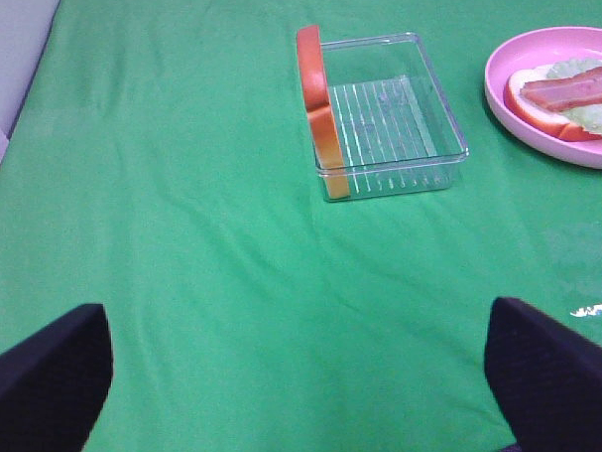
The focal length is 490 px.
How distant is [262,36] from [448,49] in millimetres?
236

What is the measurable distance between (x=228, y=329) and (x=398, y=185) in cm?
19.9

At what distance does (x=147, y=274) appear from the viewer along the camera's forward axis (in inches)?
16.68

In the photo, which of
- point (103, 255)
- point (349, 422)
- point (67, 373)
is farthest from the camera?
point (103, 255)

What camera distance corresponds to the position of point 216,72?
593 millimetres

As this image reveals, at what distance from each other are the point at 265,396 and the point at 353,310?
9.4 cm

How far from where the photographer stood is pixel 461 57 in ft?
1.904

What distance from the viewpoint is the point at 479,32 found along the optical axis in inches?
23.97

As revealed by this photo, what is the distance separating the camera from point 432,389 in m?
0.353

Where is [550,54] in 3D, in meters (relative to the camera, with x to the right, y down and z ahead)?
(0.283, -0.195, 0.555)

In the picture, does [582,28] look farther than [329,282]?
Yes

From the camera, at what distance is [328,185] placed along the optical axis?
439 millimetres

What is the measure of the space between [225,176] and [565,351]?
1.381 ft

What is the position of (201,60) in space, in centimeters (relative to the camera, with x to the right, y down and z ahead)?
(-12.5, -20.8, 60.9)

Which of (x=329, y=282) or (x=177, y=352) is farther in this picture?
(x=329, y=282)

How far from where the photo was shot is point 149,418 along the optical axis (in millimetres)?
353

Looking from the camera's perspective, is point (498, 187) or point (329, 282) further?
point (498, 187)

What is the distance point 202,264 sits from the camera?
1.397 feet

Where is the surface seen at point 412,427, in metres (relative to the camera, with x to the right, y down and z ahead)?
(0.075, 0.136, 0.339)

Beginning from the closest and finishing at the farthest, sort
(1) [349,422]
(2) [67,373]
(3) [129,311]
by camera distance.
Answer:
(2) [67,373]
(1) [349,422]
(3) [129,311]

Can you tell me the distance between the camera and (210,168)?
1.626 ft

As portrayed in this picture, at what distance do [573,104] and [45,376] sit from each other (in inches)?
20.05

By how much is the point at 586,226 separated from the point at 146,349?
0.379 meters
